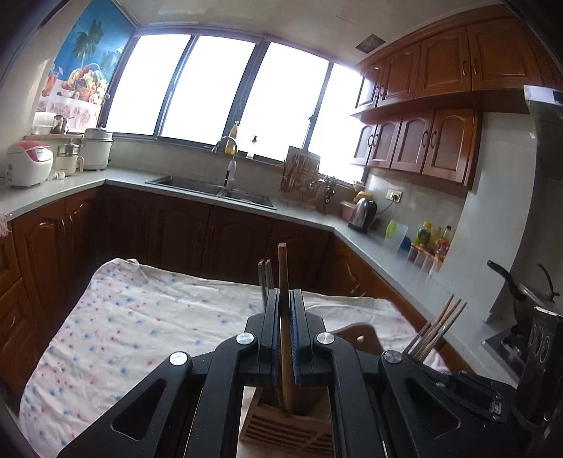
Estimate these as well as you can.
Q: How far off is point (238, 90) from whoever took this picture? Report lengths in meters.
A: ~1.477 meters
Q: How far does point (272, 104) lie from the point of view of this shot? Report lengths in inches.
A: ~62.5 inches
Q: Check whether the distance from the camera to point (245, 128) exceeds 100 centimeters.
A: yes
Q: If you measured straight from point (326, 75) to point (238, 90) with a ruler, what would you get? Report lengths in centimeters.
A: ~81.4 centimeters
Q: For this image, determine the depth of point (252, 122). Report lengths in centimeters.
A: ~160.5 centimeters
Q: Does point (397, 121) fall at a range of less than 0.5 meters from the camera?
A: no
